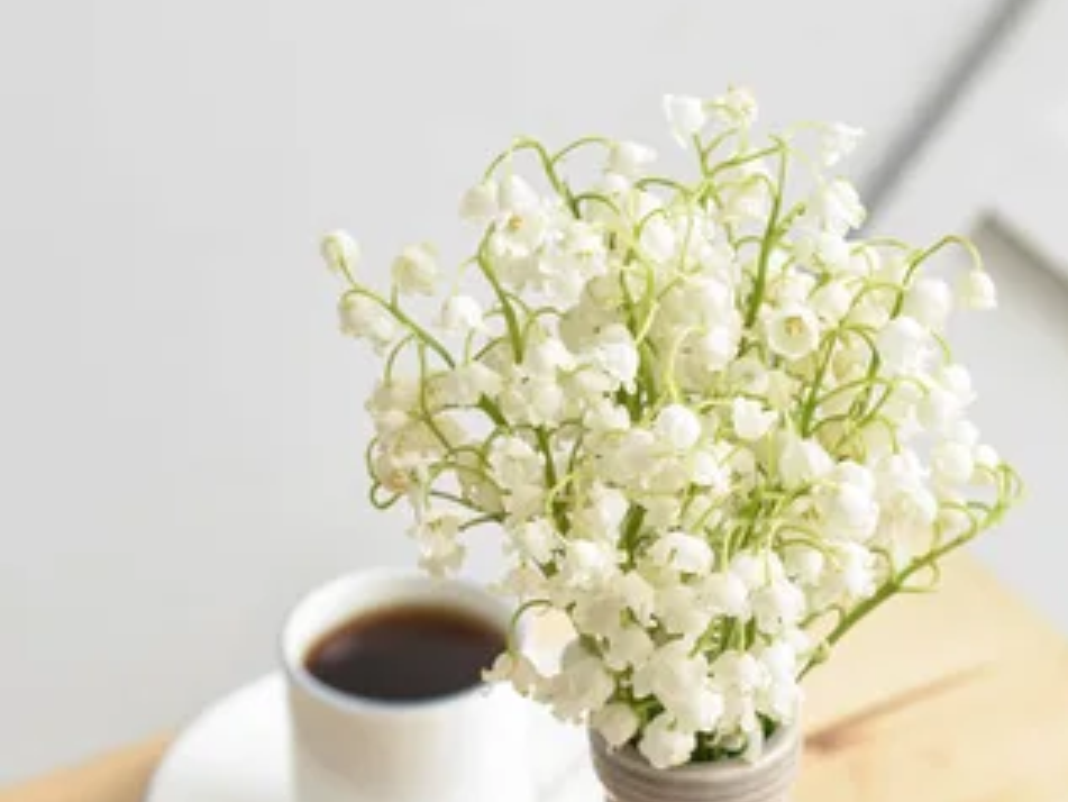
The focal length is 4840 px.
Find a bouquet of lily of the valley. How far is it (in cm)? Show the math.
Pixel: (682, 416)
Endpoints: (480, 187), (857, 618)
Size in pixels = √((857 − 480)² + (618 − 187)²) = 573 px
Physical size ≈ 11.4 cm
Distance = focal length × physical size / size in pixels = 4840 × 11.4 / 573 = 96.3 cm
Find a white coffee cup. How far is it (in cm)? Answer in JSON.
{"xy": [405, 769], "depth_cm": 122.0}
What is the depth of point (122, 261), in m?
1.674
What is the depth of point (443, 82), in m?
1.703
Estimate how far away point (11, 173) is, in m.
1.633
